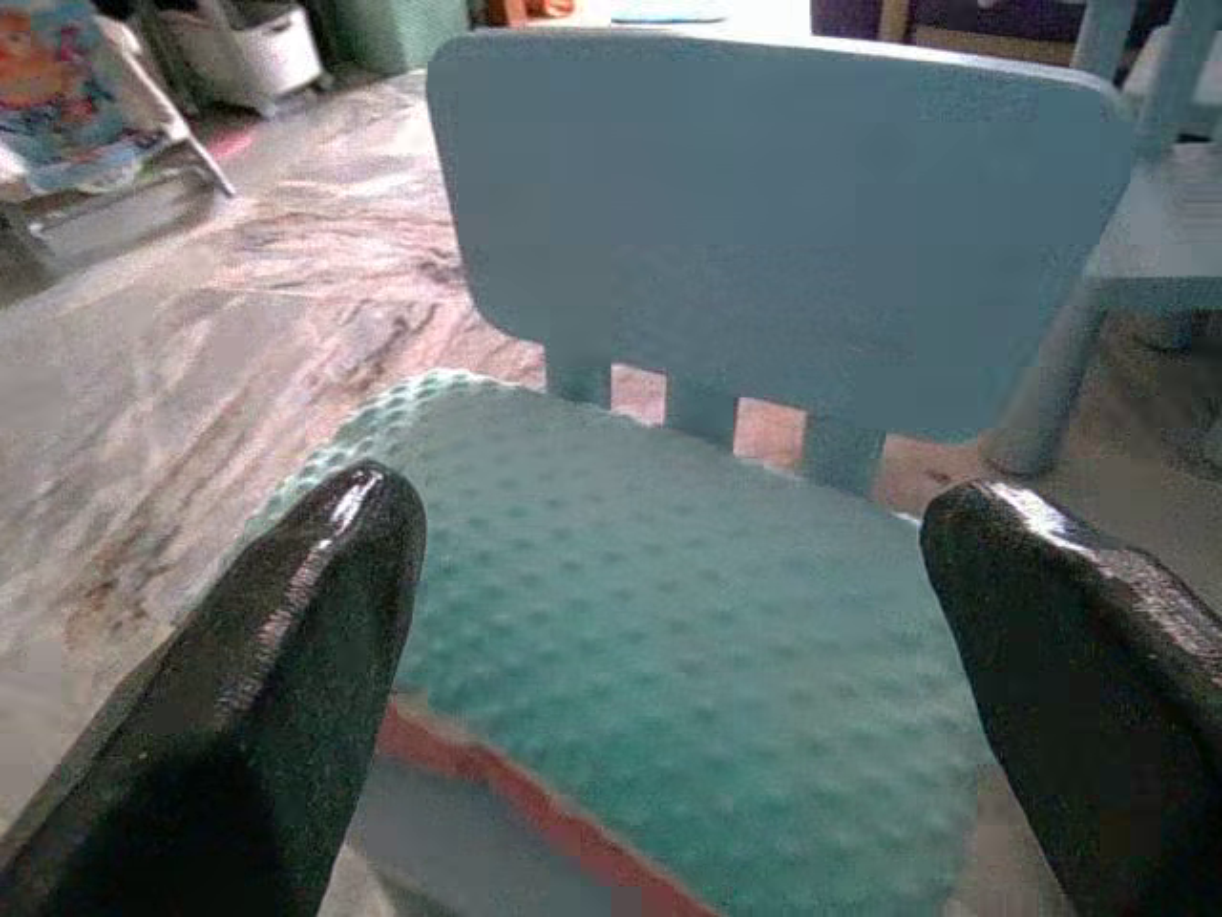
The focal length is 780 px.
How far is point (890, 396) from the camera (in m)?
0.446
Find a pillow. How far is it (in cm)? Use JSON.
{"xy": [652, 574], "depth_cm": 38.0}
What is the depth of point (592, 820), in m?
0.353
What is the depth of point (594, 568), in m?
0.383
